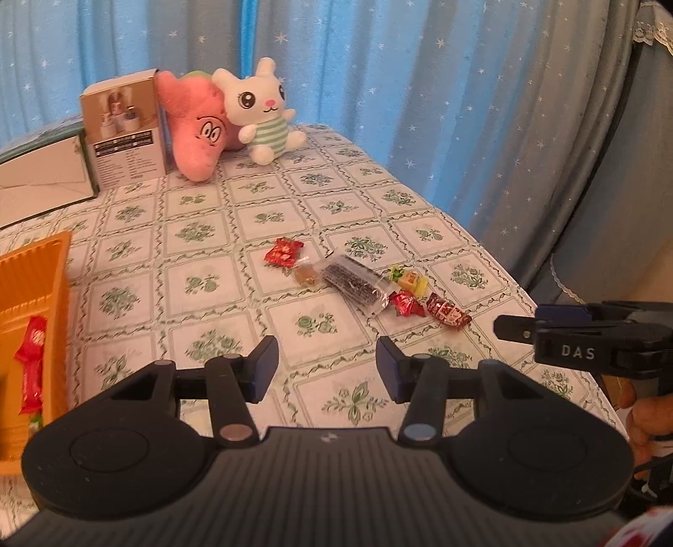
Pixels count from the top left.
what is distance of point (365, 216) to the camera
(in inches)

17.3 inches

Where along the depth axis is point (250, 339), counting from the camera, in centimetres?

28.3 centimetres

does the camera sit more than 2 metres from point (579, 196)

no

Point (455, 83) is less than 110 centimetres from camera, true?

yes

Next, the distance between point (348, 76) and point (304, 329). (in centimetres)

69.4 centimetres

